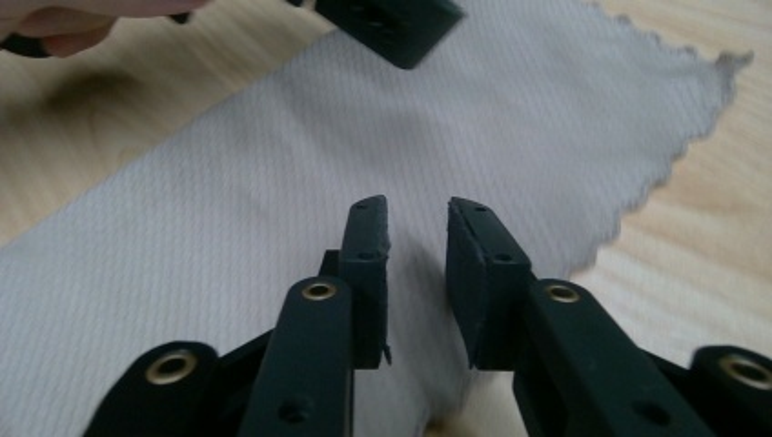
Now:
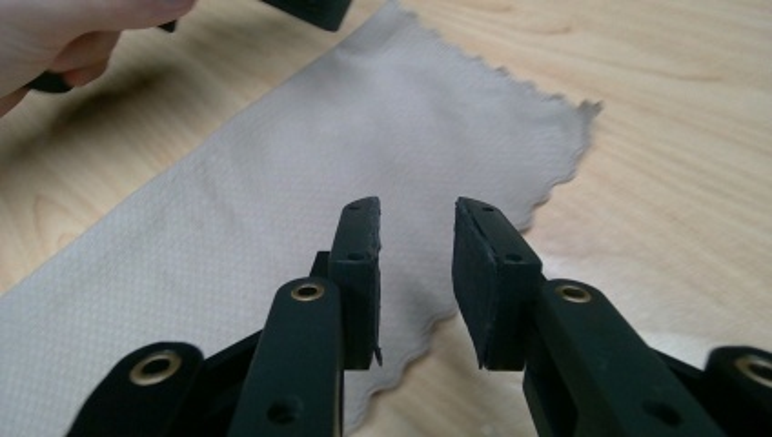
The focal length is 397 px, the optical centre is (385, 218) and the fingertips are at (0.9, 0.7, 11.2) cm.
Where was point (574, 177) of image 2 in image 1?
[712, 133]
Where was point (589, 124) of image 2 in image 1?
[732, 78]
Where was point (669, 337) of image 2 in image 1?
out of view
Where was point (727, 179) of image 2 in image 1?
out of view
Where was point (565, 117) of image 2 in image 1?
[699, 70]
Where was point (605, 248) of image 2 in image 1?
[751, 205]
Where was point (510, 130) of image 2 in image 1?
[637, 79]
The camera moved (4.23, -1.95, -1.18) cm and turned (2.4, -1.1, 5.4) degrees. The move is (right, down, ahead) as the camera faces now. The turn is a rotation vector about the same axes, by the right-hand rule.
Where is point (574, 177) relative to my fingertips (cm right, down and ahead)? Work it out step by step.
Match in image 1: (712, 133)
Lens distortion: small
With the camera's turn undone = (712, 133) rotated by (-2.4, 1.1, -5.4) degrees = (713, 118)
Shift in x = 713 - 574 = 139 px
Pixels from centre = 713 - 385 = 328 px
Depth = (focal length · move right - pixels from centre · move ahead) / shift = (397 · 4.23 - 328 · (-1.18)) / 139 = (1679.31 - (-387.04)) / 139 = 2066.35 / 139 = 14.9 cm
Right of the camera = (x - centre x) · depth / focal length = (574 - 385) · 14.9 / 397 = 7.1 cm
Down from the camera = (y - centre y) · depth / focal length = (177 - 218) · 14.9 / 397 = -1.5 cm
Offset = (right, down, depth) - fingertips = (7.1, -1.5, 14.9) - (0.9, 0.7, 11.2) = (6.2, -2.2, 3.7) cm
Between the fingers? no
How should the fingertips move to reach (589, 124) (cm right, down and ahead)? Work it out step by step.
Match in image 1: (732, 78)
Lens distortion: small
With the camera's turn undone = (732, 78) rotated by (-2.4, 1.1, -5.4) degrees = (726, 62)
Shift in x = 726 - 589 = 137 px
Pixels from centre = 726 - 385 = 341 px
Depth = (focal length · move right - pixels from centre · move ahead) / shift = (397 · 4.23 - 341 · (-1.18)) / 137 = (1679.31 - (-402.38)) / 137 = 2081.69 / 137 = 15.2 cm
Right of the camera = (x - centre x) · depth / focal length = (589 - 385) · 15.2 / 397 = 7.8 cm
Down from the camera = (y - centre y) · depth / focal length = (124 - 218) · 15.2 / 397 = -3.6 cm
Offset = (right, down, depth) - fingertips = (7.8, -3.6, 15.2) - (0.9, 0.7, 11.2) = (6.9, -4.3, 4.0) cm
Between the fingers? no
